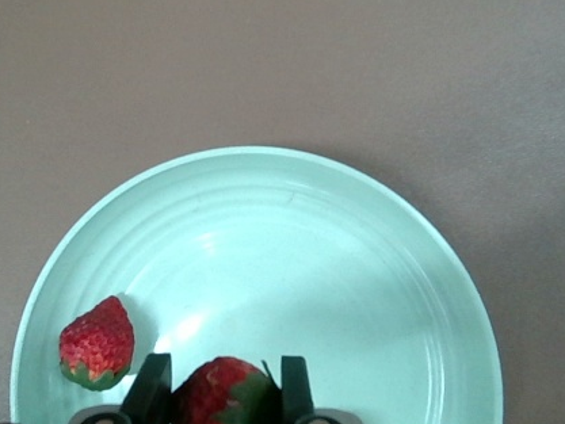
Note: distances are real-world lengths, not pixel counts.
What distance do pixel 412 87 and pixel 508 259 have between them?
0.291 ft

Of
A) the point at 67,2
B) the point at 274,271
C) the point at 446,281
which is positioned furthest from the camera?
the point at 67,2

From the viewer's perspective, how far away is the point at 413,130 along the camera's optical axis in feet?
0.80

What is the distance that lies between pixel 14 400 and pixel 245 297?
10.5 cm

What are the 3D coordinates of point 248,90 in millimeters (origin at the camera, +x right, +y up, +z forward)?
(-16, 58, 248)

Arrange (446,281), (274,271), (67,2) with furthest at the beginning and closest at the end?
1. (67,2)
2. (274,271)
3. (446,281)

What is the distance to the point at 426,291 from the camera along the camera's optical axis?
0.22 meters

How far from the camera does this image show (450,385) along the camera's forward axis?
8.57 inches

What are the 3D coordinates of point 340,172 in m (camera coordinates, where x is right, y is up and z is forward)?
(0.023, 0.016, 0.215)

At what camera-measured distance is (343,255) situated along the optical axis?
0.23 m

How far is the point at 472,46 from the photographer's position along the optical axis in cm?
24.6

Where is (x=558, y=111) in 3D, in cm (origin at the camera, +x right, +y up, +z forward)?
(12.5, 4.6, 24.2)

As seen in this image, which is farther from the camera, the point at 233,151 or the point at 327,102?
the point at 327,102

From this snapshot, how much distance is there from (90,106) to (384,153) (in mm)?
142

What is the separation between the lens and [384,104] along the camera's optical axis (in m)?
0.24

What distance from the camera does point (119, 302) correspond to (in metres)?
0.23

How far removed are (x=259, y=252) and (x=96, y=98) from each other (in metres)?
0.11

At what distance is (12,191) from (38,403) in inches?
3.92

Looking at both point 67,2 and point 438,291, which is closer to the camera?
point 438,291

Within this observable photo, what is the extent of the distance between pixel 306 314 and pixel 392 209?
60mm

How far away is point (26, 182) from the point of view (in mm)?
248

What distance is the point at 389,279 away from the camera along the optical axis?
0.749 ft

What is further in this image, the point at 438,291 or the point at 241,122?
the point at 241,122
